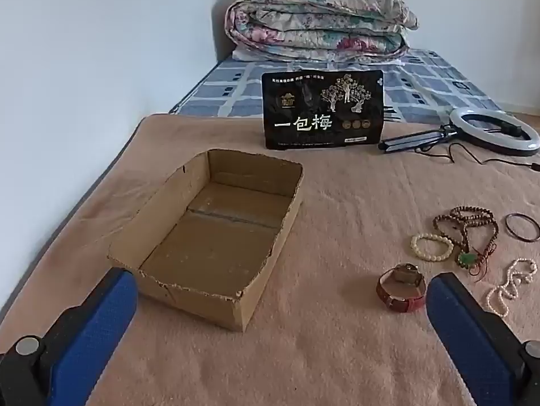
> Thinking about their actual sizes, which is smaller, the red-strap watch at pixel (401, 287) or the black snack bag at pixel (310, 108)?
red-strap watch
> Pretend the robot grabs the black snack bag at pixel (310, 108) and brings it to the red-strap watch at pixel (401, 287). Does the gripper carry it left or right in the frame?
right
> In the displayed image, does the black snack bag at pixel (310, 108) lie down or up relative to the red-strap watch at pixel (401, 287)?
up
> If someone dragged the black snack bag at pixel (310, 108) to the red-strap watch at pixel (401, 287), would that drag bring the object closer to the camera or farther from it?
closer
